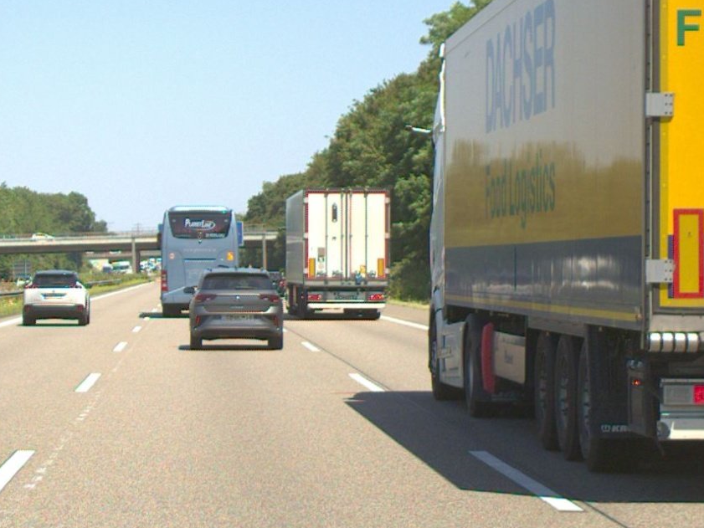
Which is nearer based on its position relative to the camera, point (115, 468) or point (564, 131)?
point (115, 468)

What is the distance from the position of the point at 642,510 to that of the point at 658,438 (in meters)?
1.57

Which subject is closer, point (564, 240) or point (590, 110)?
point (590, 110)

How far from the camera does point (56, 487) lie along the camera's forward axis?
773 inches

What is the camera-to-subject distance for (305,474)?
21098mm

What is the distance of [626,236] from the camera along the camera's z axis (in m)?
19.8

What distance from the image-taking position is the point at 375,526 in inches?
666

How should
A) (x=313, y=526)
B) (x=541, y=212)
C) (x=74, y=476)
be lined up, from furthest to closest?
(x=541, y=212)
(x=74, y=476)
(x=313, y=526)

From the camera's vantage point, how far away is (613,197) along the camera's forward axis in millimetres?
20742

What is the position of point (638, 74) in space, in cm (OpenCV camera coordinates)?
(193, -127, 1951)

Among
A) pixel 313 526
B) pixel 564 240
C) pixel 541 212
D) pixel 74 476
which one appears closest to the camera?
pixel 313 526

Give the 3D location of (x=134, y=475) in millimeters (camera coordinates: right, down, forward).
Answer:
(-1569, 1521, 20654)

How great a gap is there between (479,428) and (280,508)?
29.6 feet

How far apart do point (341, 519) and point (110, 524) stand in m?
1.46

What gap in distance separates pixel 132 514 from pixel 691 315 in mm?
3620

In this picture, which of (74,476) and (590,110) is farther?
(590,110)

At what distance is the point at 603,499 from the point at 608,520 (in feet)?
4.95

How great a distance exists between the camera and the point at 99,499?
18841 mm

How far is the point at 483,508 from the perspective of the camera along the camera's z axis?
18.2 meters

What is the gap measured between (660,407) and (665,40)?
8.63 feet

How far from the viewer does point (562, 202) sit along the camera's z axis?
23.6m

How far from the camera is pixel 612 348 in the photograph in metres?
21.5

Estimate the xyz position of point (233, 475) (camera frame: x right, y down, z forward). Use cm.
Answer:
(-85, 152, 2074)
